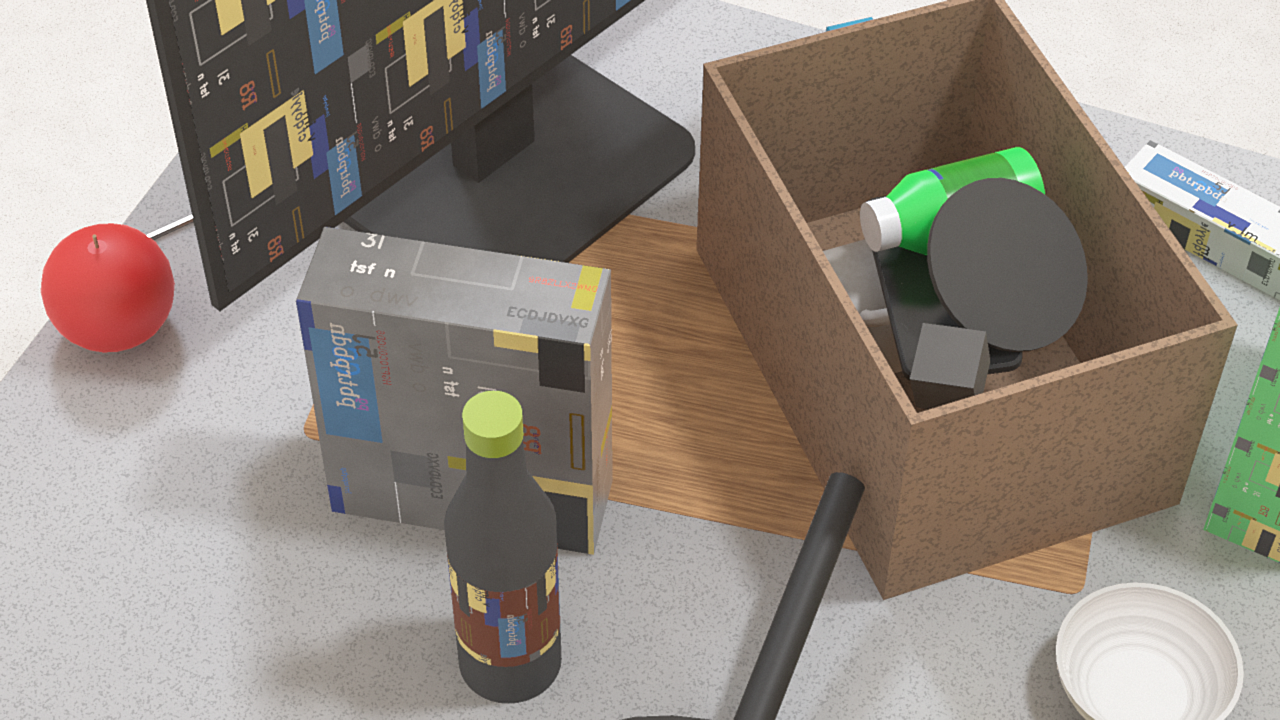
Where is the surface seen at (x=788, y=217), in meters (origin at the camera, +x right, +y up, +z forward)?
(0.086, 0.083, 1.310)

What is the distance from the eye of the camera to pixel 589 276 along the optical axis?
1.24 m

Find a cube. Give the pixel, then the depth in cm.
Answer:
(948,365), 126.3 cm

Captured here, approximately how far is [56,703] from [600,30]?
57.6cm

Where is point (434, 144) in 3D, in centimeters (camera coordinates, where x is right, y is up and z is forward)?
(-13.3, 13.9, 145.7)

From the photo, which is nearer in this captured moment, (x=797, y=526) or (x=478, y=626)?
(x=478, y=626)

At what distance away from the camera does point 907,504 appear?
49.89 inches

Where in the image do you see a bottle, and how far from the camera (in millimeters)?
[502,560], 1185 millimeters

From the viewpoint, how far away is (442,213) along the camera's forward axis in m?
1.52

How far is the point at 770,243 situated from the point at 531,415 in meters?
0.20

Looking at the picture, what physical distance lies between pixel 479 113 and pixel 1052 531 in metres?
0.46

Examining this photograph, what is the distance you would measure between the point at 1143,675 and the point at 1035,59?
15.00 inches

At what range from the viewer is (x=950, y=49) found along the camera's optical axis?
1450 millimetres

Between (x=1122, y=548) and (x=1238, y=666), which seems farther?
(x=1122, y=548)

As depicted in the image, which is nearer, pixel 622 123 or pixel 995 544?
pixel 995 544

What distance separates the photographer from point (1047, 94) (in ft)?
4.56

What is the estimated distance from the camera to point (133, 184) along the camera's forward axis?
8.677ft

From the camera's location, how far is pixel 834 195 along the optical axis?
1517mm

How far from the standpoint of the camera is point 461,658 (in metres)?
1.28
